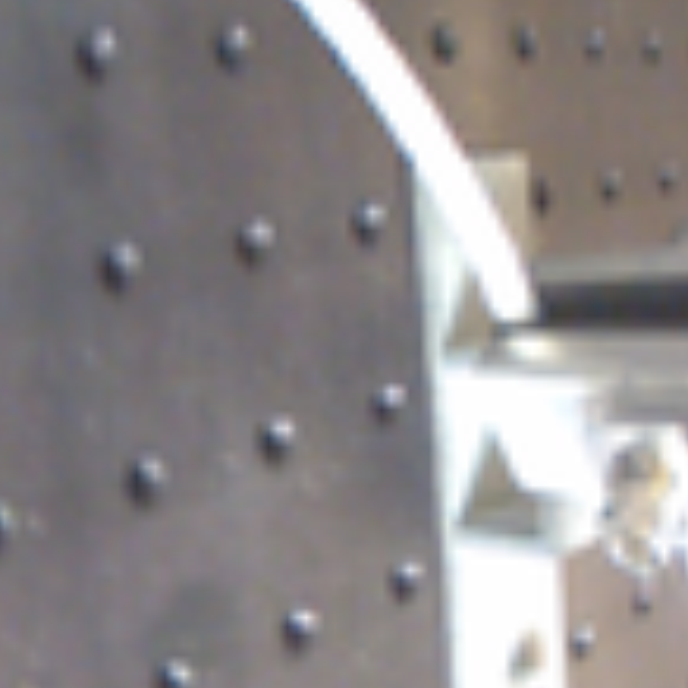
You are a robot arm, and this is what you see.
<question>For this image, determine the depth of the spot at pixel (x=230, y=89). No need to be exact. Tell me briefly.</question>
<answer>The camera is 161mm from the spot at pixel (x=230, y=89).</answer>
<question>i need the depth for the spot at pixel (x=108, y=353)
No need to be exact. Tell me briefly.</question>
<answer>Approximately 146mm.</answer>
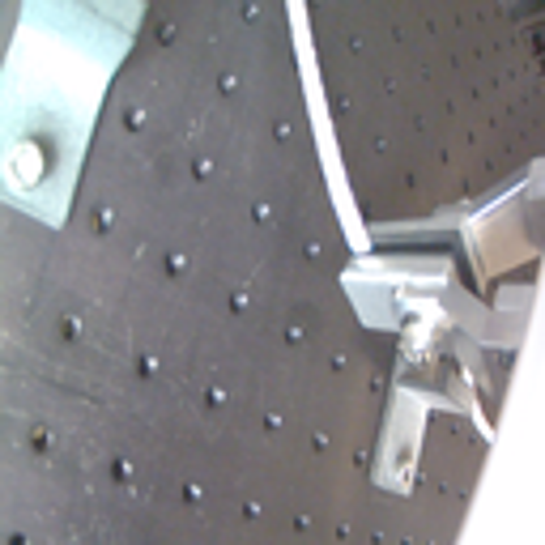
<question>For this image, determine the depth of the metal clip at (x=61, y=87). No need to be exact. Tell me briefly.</question>
<answer>The camera is 109mm from the metal clip at (x=61, y=87).</answer>
<question>i need the depth for the spot at pixel (x=210, y=27)
No need to be exact. Tell me briefly.</question>
<answer>Approximately 141mm.</answer>
